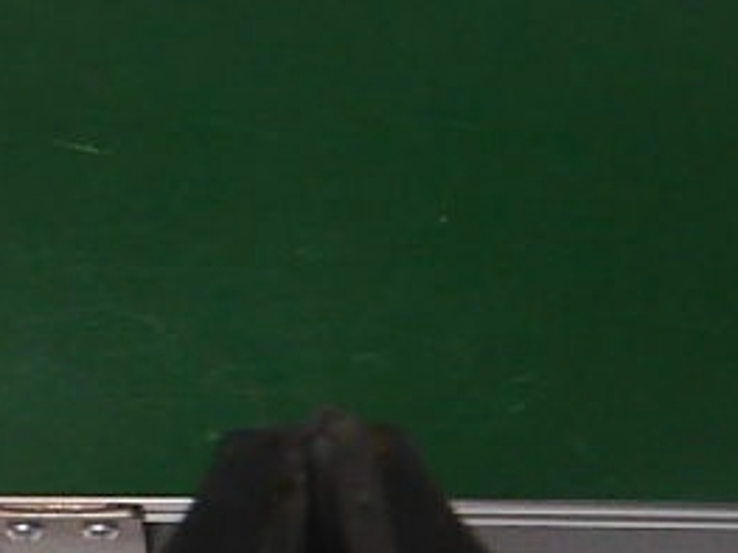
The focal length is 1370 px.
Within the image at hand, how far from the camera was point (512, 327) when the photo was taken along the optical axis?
307 mm

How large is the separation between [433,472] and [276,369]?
40mm

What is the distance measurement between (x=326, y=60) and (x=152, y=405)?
9.3 centimetres

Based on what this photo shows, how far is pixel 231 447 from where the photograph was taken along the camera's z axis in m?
0.12

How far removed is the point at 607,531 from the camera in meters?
0.36

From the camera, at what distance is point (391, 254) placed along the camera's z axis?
1.017 feet

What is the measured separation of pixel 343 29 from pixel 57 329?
0.327 ft

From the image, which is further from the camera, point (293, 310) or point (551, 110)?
point (551, 110)

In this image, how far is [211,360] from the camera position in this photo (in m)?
0.30

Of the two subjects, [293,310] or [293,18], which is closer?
[293,310]

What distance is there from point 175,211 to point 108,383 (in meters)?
0.04

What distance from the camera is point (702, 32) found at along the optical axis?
33.9 centimetres

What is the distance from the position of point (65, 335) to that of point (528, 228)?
10.7 cm

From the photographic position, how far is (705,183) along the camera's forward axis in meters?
0.33

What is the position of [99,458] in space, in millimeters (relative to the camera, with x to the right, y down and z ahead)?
(-56, 38, 286)

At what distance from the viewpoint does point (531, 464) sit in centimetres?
29.6

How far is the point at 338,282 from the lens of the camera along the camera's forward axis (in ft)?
1.00

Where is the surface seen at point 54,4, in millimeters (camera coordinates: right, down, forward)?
(-75, -65, 322)

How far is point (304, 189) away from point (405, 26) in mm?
50

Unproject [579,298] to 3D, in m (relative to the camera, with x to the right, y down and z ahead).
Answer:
(0.047, 0.005, 0.311)

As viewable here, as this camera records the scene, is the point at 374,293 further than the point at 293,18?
No
